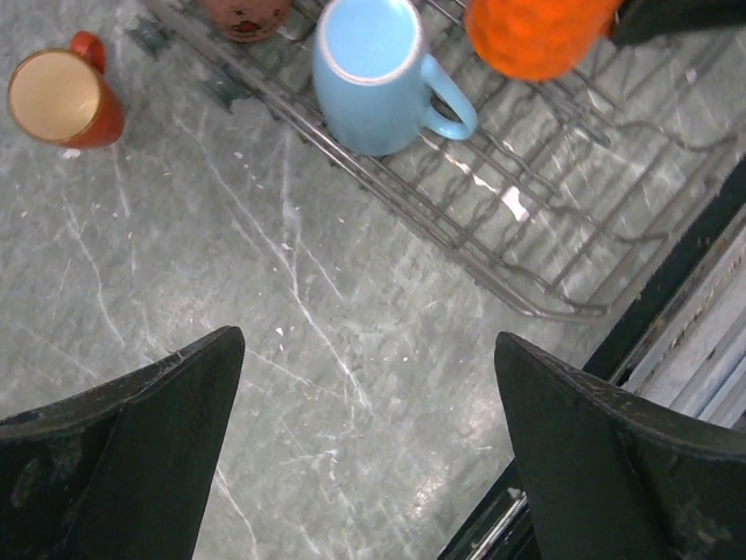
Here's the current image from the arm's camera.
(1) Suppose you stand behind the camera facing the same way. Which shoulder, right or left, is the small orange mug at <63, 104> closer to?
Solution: left
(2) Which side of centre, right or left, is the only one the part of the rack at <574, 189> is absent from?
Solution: left
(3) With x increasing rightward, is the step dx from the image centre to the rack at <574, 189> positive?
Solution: yes
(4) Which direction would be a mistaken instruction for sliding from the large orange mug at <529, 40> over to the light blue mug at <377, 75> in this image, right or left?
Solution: right
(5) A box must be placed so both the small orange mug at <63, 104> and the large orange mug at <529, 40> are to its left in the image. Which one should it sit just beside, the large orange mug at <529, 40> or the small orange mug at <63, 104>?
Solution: the large orange mug
